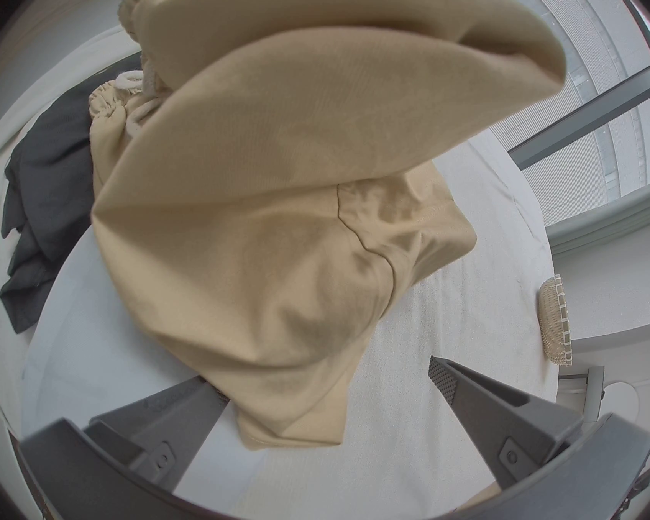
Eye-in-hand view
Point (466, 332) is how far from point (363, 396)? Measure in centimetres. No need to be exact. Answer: 17
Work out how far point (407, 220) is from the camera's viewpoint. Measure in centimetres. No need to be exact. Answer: 12
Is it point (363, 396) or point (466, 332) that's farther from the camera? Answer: point (466, 332)
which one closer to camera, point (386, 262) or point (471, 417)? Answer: point (471, 417)
